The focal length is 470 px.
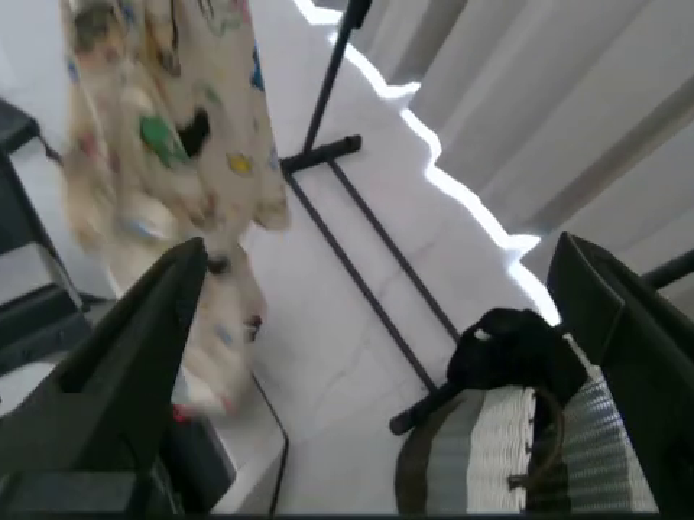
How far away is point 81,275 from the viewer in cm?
100.2

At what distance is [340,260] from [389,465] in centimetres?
50.0

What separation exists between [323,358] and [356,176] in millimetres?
547

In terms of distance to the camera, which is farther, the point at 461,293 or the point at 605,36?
the point at 461,293

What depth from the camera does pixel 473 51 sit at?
1179mm

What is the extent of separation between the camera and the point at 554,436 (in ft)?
1.95

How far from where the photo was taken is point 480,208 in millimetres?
1334

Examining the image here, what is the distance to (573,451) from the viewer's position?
37.18 inches

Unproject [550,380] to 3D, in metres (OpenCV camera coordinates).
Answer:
(0.276, 0.165, 0.637)

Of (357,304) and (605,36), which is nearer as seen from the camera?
(605,36)

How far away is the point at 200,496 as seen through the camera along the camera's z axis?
2.167 feet

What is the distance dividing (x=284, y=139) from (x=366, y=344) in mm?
630

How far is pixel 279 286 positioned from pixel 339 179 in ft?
1.24

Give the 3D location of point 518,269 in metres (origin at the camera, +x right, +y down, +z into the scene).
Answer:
(0.470, 0.026, 1.291)

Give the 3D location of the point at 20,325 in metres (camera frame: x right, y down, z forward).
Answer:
(-0.321, 0.065, 0.453)

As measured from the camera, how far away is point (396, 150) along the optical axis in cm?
143.0

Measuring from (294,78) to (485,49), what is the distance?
0.59m

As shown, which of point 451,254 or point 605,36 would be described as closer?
point 605,36

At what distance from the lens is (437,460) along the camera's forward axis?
2.746 ft

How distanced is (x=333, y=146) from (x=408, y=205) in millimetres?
273

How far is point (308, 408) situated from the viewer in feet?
3.35
